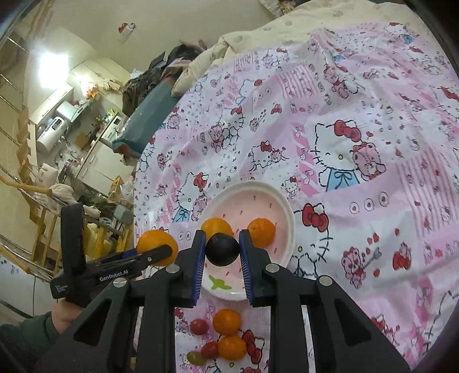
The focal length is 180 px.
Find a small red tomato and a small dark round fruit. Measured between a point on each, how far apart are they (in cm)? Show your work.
Small red tomato: at (198, 326), depth: about 22.8 cm
Small dark round fruit: at (222, 248), depth: about 10.9 cm
Gap in the image plane: about 19.3 cm
Depth gap = 22.8 - 10.9 = 11.9 cm
Total distance = sqrt(gap in the image plane^2 + depth gap^2) = sqrt(19.3^2 + 11.9^2) = 22.7 cm
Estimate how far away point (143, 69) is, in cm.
120.5
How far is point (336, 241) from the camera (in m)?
0.18
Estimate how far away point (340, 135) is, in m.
0.23
